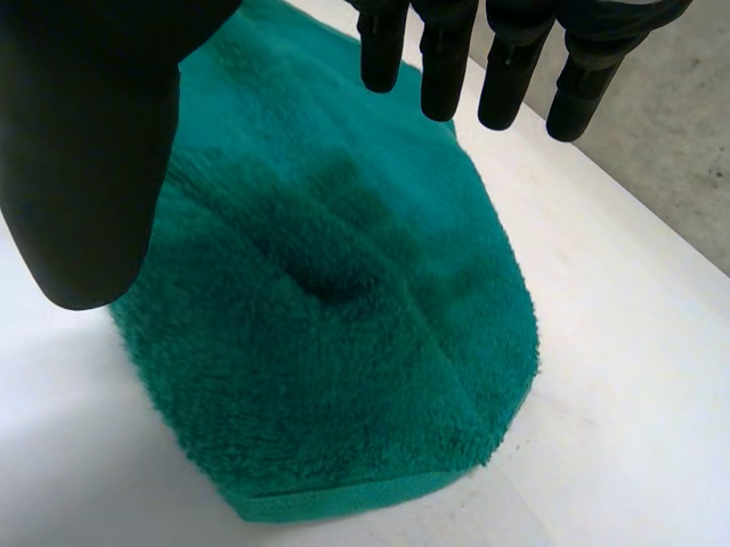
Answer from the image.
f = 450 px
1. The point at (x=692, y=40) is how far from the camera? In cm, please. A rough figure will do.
The point at (x=692, y=40) sits about 52 centimeters away.
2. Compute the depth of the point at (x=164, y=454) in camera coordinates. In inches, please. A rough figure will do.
Roughly 5 inches from the viewpoint.
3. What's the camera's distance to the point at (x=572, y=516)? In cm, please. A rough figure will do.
Looks like 17 centimeters.
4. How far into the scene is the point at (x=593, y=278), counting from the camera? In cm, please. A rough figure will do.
About 33 centimeters from the camera.
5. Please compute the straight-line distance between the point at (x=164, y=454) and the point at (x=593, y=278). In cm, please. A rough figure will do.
Best guess: 30 centimeters.
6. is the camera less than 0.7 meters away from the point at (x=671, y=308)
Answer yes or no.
yes
